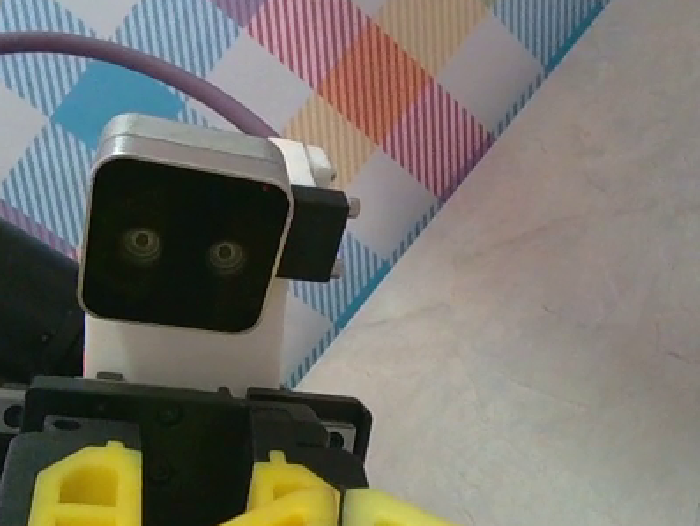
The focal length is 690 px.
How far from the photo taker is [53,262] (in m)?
0.23

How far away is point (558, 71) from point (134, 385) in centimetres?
60.0

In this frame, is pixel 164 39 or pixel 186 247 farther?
pixel 164 39

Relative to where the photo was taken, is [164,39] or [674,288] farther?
[164,39]

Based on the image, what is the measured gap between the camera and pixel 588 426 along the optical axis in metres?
0.39

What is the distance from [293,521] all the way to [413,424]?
1.444ft

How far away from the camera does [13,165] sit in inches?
24.41

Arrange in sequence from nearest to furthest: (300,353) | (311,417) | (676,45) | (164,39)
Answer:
1. (311,417)
2. (676,45)
3. (164,39)
4. (300,353)

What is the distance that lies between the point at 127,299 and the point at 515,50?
0.64m

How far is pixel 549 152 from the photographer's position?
59.0 centimetres

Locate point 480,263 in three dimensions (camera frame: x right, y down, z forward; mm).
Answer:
(106, 1, 571)

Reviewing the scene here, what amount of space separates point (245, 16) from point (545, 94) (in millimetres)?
290

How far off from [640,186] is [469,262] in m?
0.16

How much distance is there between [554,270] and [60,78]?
0.45 metres

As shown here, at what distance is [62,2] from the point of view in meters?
0.59

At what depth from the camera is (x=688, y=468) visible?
0.33 metres

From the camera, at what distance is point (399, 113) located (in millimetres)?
700

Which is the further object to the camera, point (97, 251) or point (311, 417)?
point (311, 417)

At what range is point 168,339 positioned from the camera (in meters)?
0.17

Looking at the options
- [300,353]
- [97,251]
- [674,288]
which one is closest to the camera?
[97,251]

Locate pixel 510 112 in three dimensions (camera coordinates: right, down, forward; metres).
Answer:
(0.168, -0.158, 0.731)

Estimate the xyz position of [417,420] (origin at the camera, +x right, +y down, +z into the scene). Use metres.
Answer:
(0.049, 0.116, 0.510)

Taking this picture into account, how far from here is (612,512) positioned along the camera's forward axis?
1.123 feet
